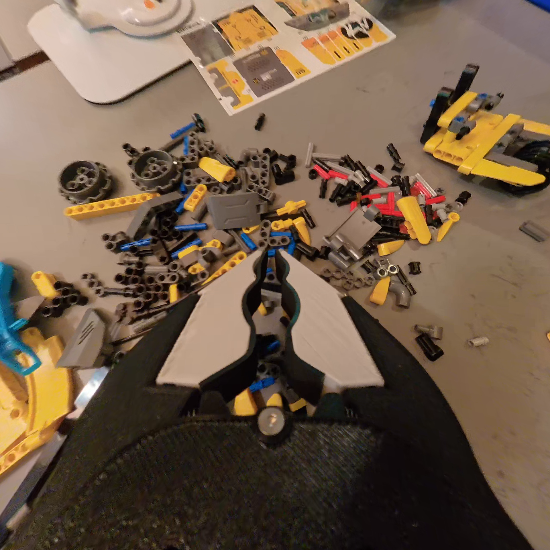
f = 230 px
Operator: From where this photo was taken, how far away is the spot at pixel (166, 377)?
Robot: I'd say 65 mm.
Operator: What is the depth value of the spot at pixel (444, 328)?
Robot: It's 155 mm away.
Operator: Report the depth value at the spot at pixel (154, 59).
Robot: Somewhere near 227 mm.
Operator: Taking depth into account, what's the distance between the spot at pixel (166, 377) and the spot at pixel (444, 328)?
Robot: Close to 171 mm.
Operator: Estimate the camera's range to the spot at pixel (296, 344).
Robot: Approximately 75 mm.
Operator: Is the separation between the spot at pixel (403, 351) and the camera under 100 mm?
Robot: yes
